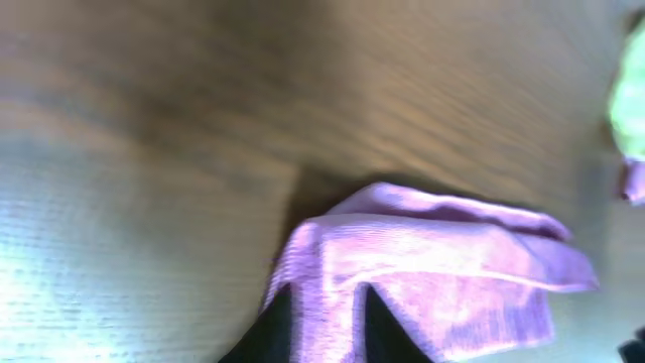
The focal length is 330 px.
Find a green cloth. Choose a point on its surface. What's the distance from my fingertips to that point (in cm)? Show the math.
Where the fingertips would meet: pixel (321, 298), depth ~ 9.5 cm
Green cloth: pixel (628, 96), depth ~ 39.0 cm
Ahead = object depth - fingertip depth = 39.0 - 9.5 = 29.5 cm
Right of the fingertips ~ 36.6 cm
Down from the fingertips ~ -13.7 cm
Straight-line distance = sqrt(ahead**2 + right**2 + down**2) = sqrt(29.5**2 + 36.6**2 + (-13.7)**2) = 49.0 cm
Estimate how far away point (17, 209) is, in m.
0.12
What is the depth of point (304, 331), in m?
0.16
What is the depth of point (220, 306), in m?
0.17
